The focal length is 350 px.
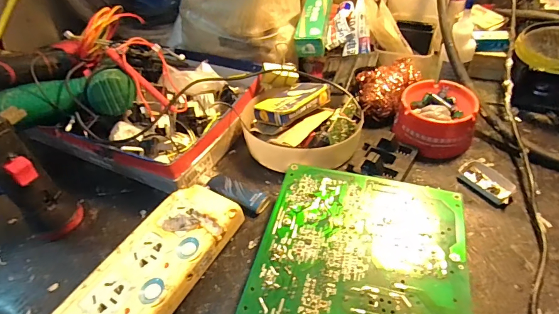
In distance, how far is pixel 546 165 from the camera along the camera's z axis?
350mm

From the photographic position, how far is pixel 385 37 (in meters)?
0.432

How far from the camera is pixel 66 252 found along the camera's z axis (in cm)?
34.5

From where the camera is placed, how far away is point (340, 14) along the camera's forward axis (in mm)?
455

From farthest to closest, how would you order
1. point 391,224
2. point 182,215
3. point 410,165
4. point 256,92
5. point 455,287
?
point 256,92 > point 410,165 > point 182,215 > point 391,224 > point 455,287

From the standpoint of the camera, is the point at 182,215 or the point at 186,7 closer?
the point at 182,215

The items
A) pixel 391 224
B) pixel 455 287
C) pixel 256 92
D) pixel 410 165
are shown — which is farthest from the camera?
pixel 256 92

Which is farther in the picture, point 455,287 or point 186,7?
point 186,7

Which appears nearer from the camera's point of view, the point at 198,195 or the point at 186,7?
the point at 198,195

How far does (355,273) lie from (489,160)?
0.216 meters

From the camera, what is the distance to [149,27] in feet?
1.950

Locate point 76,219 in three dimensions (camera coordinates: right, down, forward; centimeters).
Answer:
(-20.6, 6.4, 36.6)

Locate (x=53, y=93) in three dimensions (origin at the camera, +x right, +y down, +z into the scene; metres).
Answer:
(-0.243, -0.069, 0.385)

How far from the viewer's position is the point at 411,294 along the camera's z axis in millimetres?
248

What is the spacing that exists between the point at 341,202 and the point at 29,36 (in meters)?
0.554

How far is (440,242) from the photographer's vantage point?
27.3 cm

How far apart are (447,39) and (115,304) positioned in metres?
0.425

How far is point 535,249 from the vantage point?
292mm

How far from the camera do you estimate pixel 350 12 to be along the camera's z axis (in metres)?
0.456

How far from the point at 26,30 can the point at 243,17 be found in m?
0.364

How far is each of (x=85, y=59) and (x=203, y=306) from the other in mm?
304

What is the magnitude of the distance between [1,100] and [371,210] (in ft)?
1.262

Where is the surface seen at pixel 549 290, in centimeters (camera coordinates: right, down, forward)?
(21.2, 10.5, 27.0)
